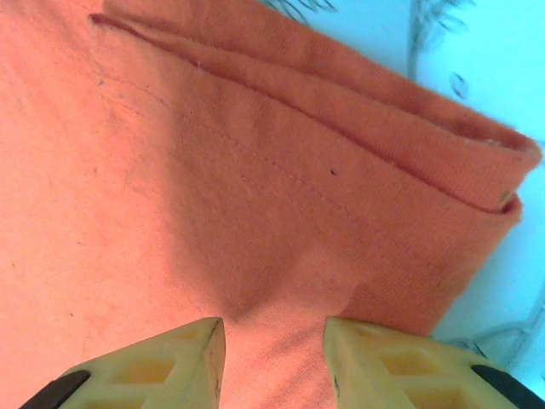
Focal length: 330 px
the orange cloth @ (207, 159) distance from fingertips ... 52 millimeters.
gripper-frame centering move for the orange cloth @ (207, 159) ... Left 19 millimeters, up 44 millimeters.
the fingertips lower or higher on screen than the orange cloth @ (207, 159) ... Lower.
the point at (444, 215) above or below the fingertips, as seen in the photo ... Above.
